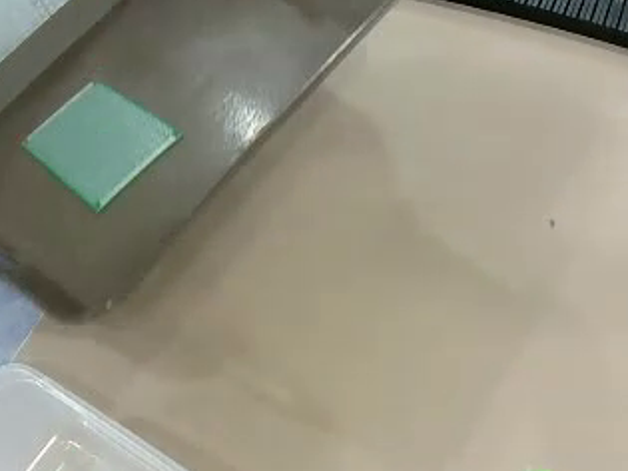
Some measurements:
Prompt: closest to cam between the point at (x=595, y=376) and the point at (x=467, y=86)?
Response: Looks like the point at (x=595, y=376).

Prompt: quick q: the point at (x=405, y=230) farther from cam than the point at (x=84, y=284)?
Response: yep

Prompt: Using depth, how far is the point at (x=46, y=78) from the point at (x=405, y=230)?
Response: Just about 14.2 inches.

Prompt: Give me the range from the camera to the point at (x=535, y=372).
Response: Looks like 22.5 inches.

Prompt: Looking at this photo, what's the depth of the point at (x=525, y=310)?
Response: Close to 23.7 inches.

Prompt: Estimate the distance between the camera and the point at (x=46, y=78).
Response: Depth: 24.5 inches.

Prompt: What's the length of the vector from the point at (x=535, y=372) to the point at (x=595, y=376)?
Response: 2.0 inches

